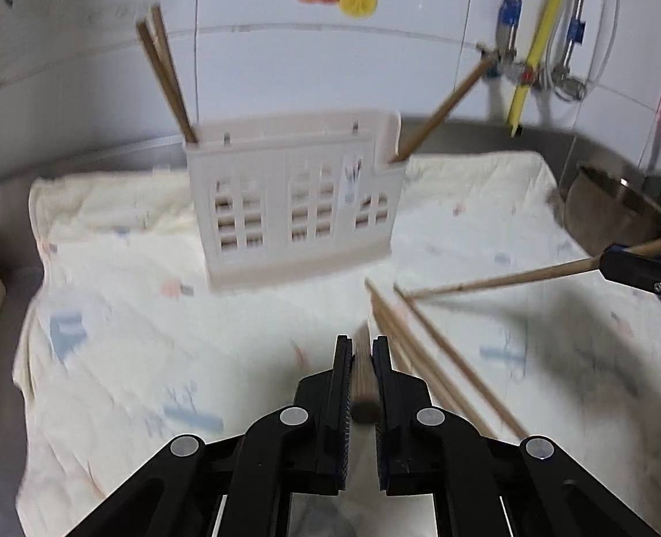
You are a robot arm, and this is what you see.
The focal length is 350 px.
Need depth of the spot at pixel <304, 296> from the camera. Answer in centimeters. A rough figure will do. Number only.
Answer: 32
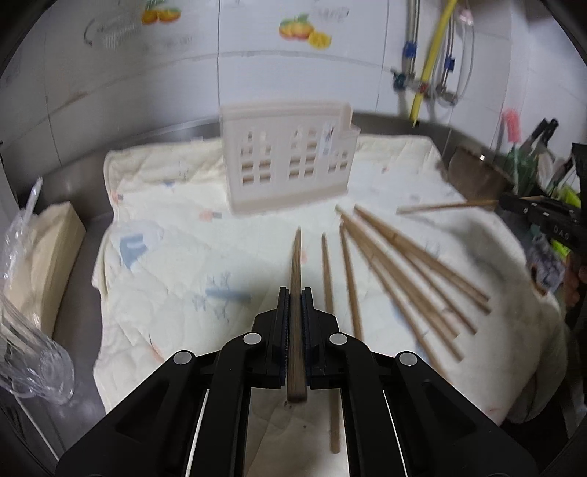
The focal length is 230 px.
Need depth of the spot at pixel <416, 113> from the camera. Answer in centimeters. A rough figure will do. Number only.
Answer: 44
